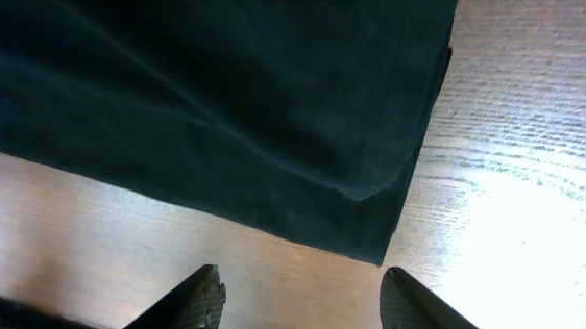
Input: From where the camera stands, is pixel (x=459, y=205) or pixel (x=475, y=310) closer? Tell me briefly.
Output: Pixel (x=459, y=205).
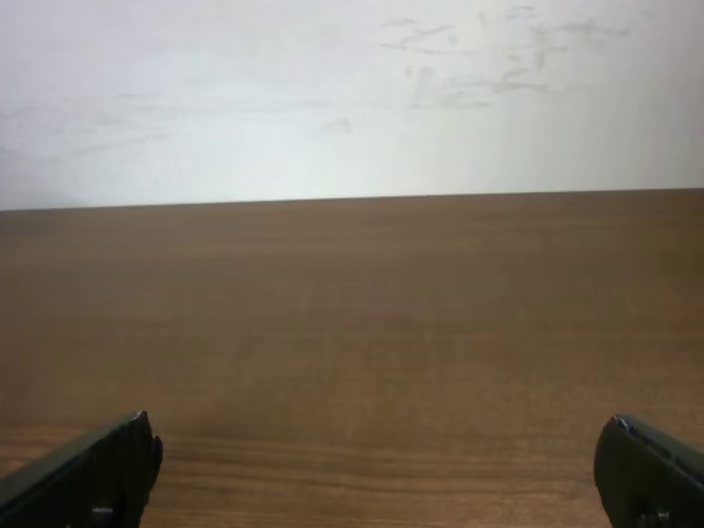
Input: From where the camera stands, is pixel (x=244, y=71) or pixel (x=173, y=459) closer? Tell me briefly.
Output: Pixel (x=173, y=459).
